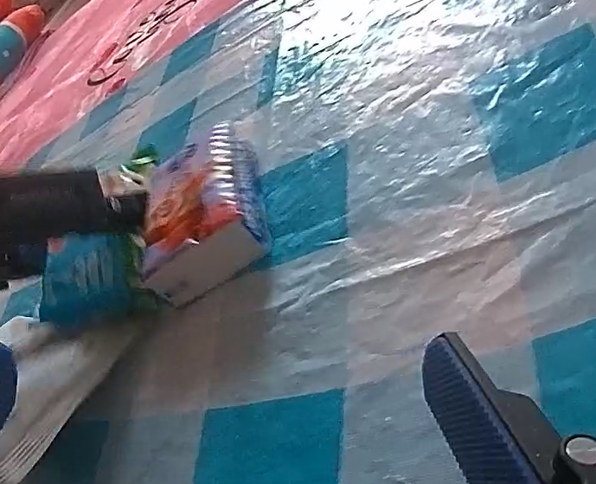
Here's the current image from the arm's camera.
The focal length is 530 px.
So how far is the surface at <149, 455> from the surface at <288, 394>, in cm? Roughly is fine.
6
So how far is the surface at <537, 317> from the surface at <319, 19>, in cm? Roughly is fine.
24
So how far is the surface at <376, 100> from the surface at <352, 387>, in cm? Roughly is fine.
13
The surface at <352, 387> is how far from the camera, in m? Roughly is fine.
0.16
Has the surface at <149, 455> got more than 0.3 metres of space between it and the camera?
No.
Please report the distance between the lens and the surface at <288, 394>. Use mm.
170
